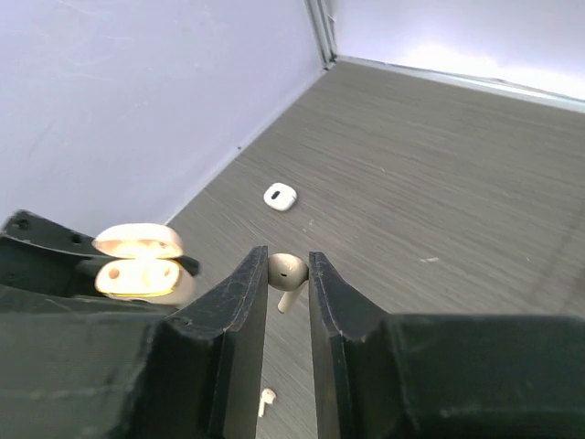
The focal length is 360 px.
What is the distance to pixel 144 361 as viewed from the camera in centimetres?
3.9

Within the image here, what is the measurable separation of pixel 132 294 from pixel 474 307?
378 mm

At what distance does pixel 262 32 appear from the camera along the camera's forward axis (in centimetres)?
72.1

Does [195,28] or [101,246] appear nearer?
[101,246]

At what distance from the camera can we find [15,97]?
49.6 cm

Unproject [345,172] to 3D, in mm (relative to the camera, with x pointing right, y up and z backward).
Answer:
(88, 78, -604)

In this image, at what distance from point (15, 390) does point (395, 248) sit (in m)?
0.495

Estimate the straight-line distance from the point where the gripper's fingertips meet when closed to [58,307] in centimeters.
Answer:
14.9

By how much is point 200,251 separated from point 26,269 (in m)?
0.381

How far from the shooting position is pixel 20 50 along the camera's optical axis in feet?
1.570

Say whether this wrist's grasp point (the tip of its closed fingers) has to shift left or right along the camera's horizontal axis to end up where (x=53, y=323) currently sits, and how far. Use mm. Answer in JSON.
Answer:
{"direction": "left", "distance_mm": 20}

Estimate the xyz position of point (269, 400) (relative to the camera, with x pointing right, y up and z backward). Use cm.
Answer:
(-2.9, -21.5, -42.3)

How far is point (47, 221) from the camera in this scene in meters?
0.231

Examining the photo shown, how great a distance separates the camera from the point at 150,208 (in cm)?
71.7

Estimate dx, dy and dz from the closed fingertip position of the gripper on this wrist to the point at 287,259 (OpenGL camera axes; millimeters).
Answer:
(0, 1, -2)

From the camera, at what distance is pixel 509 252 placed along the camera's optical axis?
44.3cm

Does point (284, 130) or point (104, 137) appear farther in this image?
point (284, 130)

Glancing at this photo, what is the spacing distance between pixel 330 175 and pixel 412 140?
0.149 m

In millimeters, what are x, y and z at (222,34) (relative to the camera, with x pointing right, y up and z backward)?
(-133, 345, -665)

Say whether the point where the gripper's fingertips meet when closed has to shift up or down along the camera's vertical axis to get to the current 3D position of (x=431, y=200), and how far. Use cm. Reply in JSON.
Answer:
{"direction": "up", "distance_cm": 4.5}

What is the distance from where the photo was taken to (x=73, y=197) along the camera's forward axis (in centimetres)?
60.7

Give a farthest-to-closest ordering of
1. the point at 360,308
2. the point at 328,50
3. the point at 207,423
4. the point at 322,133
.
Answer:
the point at 328,50 > the point at 322,133 > the point at 360,308 > the point at 207,423

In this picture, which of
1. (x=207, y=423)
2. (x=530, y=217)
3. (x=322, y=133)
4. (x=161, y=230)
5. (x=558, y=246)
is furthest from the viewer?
(x=322, y=133)

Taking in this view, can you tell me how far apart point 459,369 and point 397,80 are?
754mm

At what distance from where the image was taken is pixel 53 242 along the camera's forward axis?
0.226 m

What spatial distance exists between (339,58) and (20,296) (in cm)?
83.0

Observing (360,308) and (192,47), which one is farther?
(192,47)
